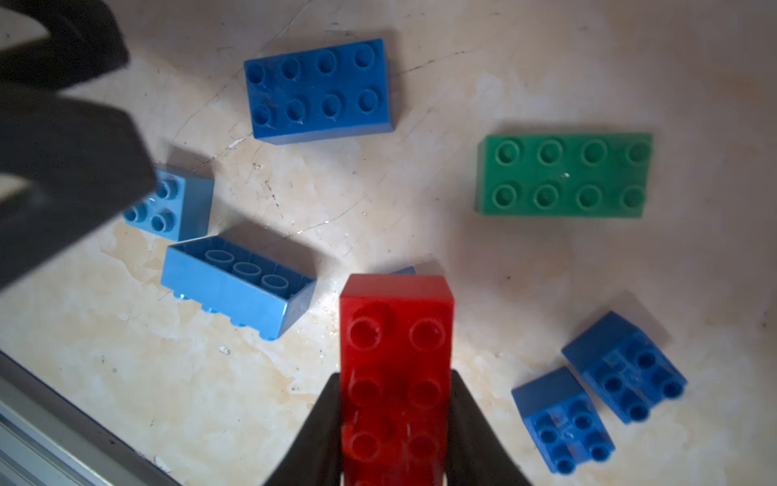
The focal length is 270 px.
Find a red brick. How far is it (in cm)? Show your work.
Position in the image: (395, 328)
Edges: (340, 380), (450, 380)
Apparent size = 450 - 340 = 110 px
True size ≈ 3.1 cm
Distance = focal length · true size / apparent size = 270 · 3.1 / 110 = 7.6 cm
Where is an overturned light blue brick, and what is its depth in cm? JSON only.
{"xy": [235, 285], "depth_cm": 12.6}
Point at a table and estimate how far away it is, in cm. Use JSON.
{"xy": [421, 210], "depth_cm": 14.2}
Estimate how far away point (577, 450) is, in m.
0.126
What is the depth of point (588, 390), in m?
0.141
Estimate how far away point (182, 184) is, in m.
0.136
